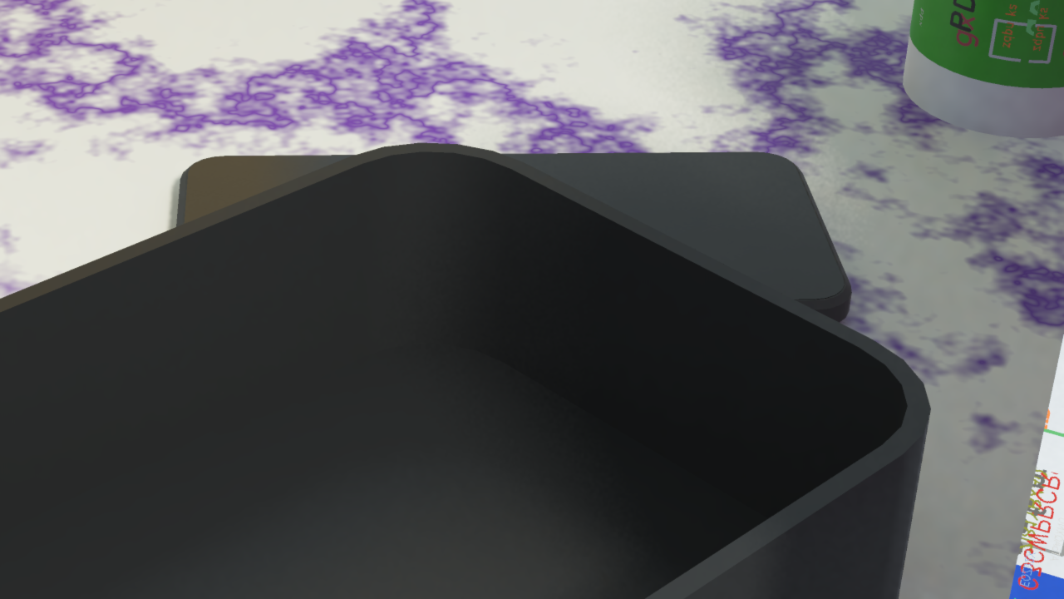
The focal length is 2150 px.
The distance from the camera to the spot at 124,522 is 416mm.
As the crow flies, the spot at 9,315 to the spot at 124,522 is 50mm.
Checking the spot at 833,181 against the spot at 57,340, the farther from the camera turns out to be the spot at 833,181.
